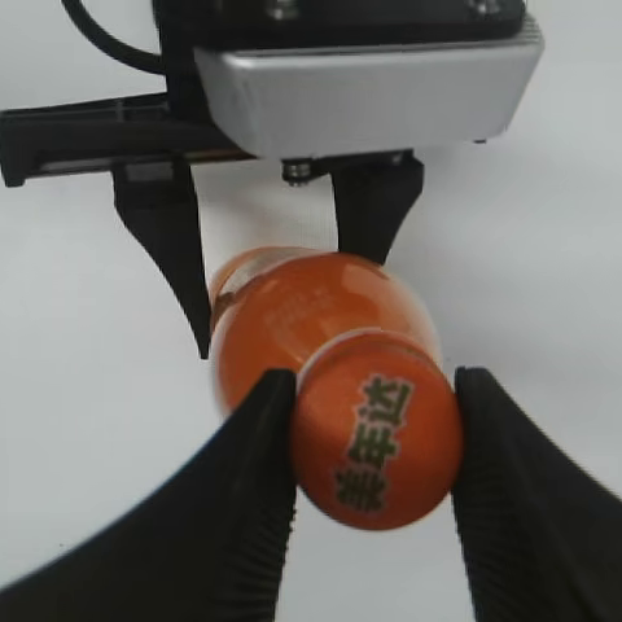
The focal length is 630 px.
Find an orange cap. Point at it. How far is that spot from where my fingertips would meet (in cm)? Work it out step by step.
Where the fingertips would meet: pixel (377, 420), depth ≈ 12.1 cm
Orange cap: pixel (376, 424), depth ≈ 9.4 cm
Forward = object depth - fingertip depth = 9.4 - 12.1 = -2.7 cm
Right of the fingertips ≈ 0.0 cm
Down from the fingertips ≈ -0.5 cm
Straight-line distance = √(forward² + right² + down²) = √((-2.7)² + 0.0² + (-0.5)²) = 2.7 cm
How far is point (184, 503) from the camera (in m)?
0.077
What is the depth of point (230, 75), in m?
0.121
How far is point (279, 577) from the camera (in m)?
0.105
